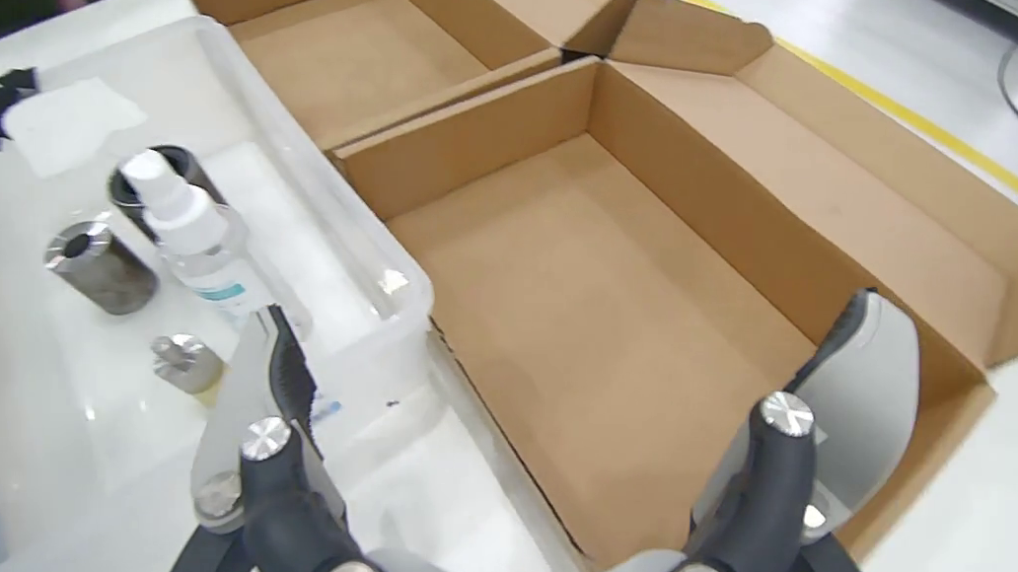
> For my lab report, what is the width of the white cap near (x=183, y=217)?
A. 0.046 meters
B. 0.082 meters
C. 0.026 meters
C
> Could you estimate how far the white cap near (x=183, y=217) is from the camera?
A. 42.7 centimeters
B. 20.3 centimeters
B
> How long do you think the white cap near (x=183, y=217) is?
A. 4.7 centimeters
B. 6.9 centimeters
A
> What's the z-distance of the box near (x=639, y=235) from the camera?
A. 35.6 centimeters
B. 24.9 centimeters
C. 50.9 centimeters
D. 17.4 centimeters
A
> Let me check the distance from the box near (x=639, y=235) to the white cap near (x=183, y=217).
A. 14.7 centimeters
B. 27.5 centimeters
B
